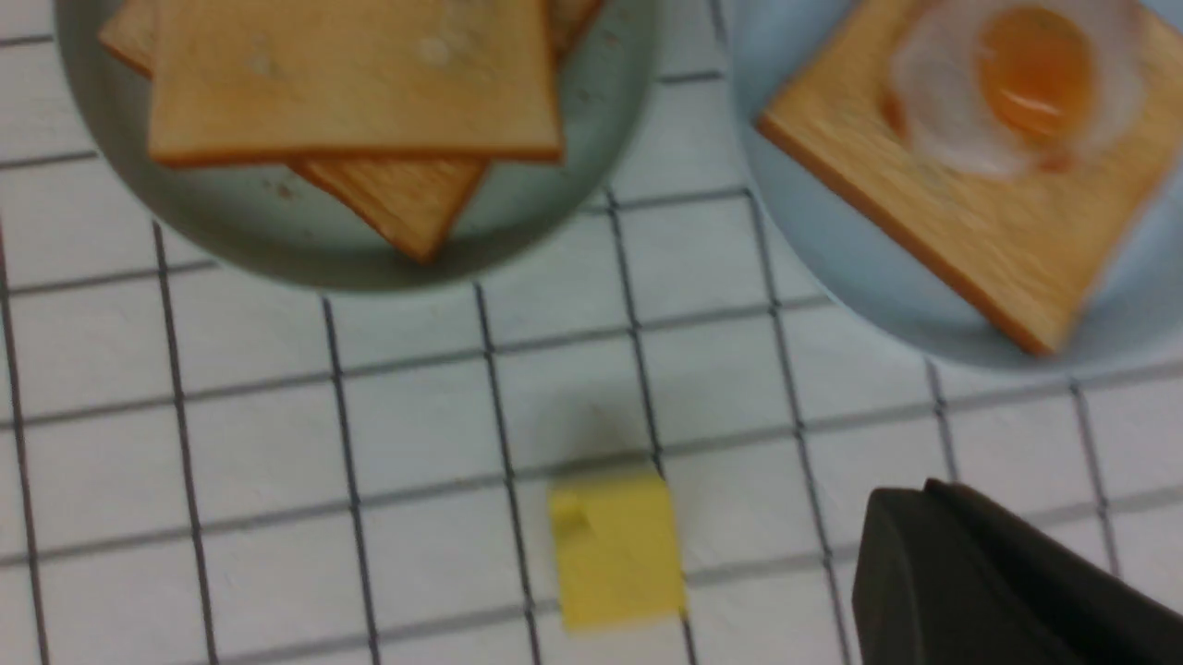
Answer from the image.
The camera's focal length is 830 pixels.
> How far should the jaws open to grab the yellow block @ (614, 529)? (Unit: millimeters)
approximately 33 mm
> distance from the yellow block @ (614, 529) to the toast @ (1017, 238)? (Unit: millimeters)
approximately 152 mm
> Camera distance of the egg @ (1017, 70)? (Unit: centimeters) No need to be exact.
approximately 24 cm
